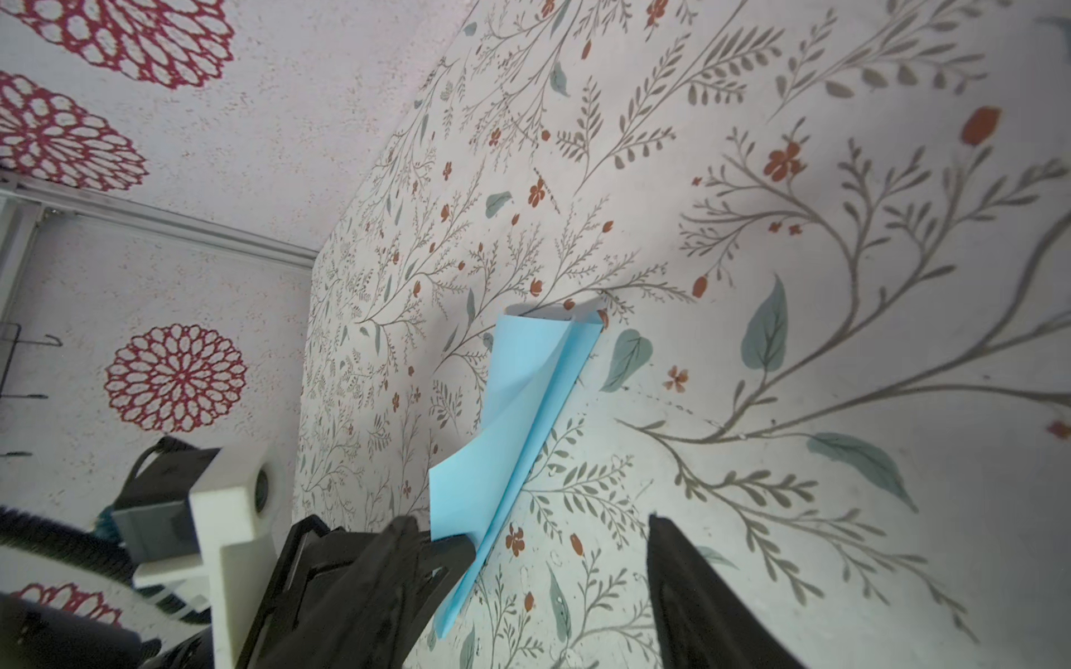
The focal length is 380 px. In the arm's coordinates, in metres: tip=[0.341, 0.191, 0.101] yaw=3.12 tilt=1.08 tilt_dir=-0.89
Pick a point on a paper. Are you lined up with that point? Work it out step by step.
Paper: pixel (541, 352)
Where the gripper would land if lowered straight down: (695, 502)
Offset right in the picture ≈ -0.072 m
Offset up in the picture ≈ 0.066 m
Picture right, in the arm's axes = (cos(yaw), sin(yaw)) = (cos(3.12), sin(3.12)) = (-1.000, 0.022)
Picture up, in the arm's axes = (-sin(yaw), cos(yaw)) = (-0.022, -1.000)
Move = offset right * picture right + offset up * picture up = -0.072 * (-1.000, 0.022) + 0.066 * (-0.022, -1.000) = (0.071, -0.068) m
Target = tip + move = (0.341, 0.191) + (0.071, -0.068) = (0.412, 0.123) m
Length of the move = sqrt(0.071^2 + (-0.068)^2) = 0.098 m
Lined up (within 0.02 m)? 0.098 >= 0.02, so no
